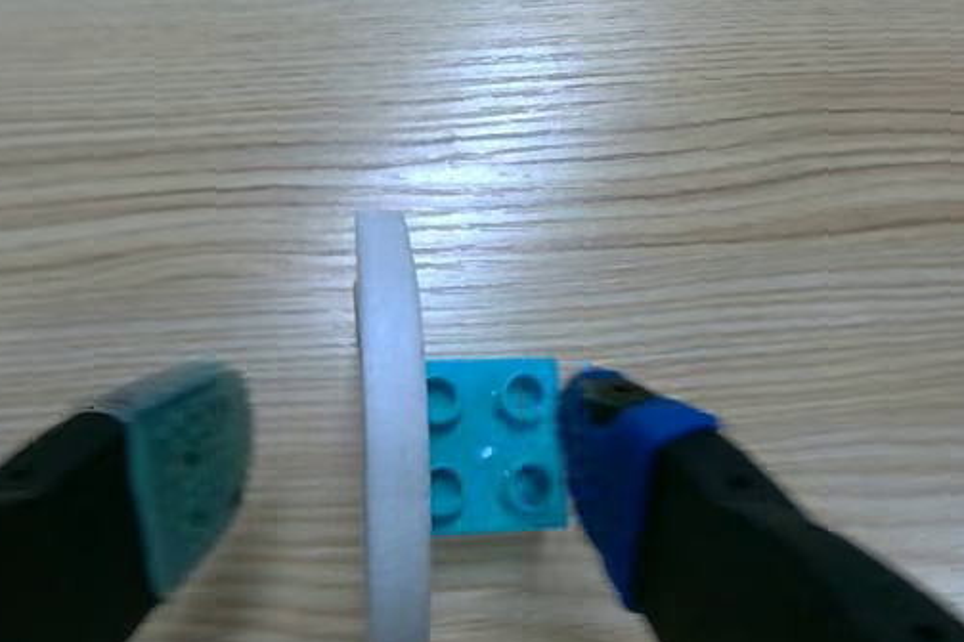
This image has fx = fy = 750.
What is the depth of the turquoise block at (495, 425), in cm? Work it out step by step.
Real size ~ 3.2 cm
Endpoints: (492, 361), (500, 532)
Apparent size = sqrt((500 - 492)**2 + (532 - 361)**2) = 171 px
Depth = focal length * real size / apparent size = 750 * 3.2 / 171 = 14.0 cm
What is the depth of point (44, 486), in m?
0.087
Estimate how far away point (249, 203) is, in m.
0.166
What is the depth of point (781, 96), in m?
0.184
